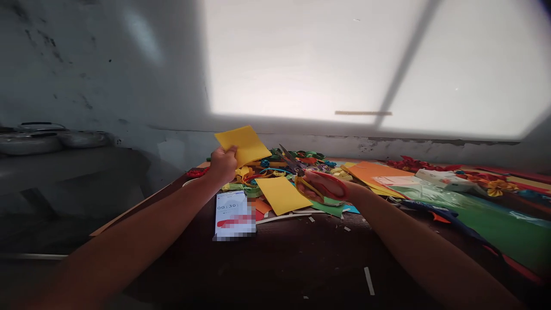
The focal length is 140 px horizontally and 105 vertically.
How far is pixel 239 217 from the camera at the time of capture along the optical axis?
0.28 m

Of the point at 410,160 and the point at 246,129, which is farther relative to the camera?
the point at 410,160

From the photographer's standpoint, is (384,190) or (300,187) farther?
(384,190)

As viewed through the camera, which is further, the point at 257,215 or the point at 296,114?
the point at 296,114

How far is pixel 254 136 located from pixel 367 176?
0.46m

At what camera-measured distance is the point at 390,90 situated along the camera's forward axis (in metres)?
0.66

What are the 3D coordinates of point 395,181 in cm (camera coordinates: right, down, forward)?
(42.4, 13.0, 48.7)

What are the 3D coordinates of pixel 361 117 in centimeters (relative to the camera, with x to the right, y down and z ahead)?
(44.8, -25.9, 72.3)

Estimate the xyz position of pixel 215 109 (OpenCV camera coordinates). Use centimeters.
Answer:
(-31.2, -30.3, 68.2)

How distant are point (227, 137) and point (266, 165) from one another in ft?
0.75

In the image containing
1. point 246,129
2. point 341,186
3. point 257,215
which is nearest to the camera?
point 341,186

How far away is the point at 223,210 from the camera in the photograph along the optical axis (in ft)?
0.96

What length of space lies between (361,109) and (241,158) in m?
0.71

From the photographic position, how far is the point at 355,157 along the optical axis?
871 mm

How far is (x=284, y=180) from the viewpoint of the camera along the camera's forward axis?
0.40 m

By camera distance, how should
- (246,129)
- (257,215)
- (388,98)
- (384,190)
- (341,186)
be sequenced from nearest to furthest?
(341,186) → (257,215) → (246,129) → (384,190) → (388,98)

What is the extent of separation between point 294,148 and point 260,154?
1.777ft

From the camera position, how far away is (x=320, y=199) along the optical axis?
287 mm

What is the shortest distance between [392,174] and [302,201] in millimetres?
469

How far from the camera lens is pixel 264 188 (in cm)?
36.5

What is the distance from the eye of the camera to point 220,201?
0.33 meters

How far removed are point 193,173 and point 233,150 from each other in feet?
0.64

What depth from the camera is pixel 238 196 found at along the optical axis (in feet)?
1.15
